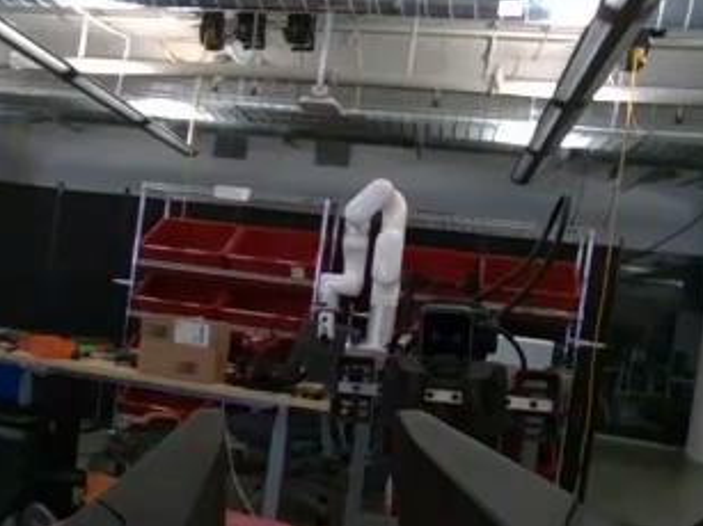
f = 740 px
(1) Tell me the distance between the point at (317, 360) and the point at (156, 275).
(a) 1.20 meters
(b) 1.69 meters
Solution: b
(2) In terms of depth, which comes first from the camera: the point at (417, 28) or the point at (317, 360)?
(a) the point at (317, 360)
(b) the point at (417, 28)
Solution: a
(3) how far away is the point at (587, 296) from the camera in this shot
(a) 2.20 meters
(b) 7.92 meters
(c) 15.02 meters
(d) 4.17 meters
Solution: d
